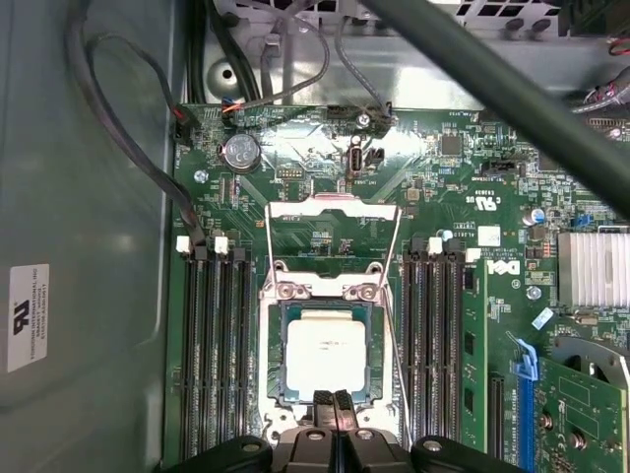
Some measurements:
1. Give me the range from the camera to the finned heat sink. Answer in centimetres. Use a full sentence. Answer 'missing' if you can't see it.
The camera sees the finned heat sink at a depth of 21.6 cm.
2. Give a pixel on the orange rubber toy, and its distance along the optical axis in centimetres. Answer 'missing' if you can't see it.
missing
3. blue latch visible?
Yep
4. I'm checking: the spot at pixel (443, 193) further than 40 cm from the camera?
Nope
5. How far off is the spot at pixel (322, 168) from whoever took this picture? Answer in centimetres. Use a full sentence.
The distance between the lens and the spot at pixel (322, 168) is 22.8 cm.
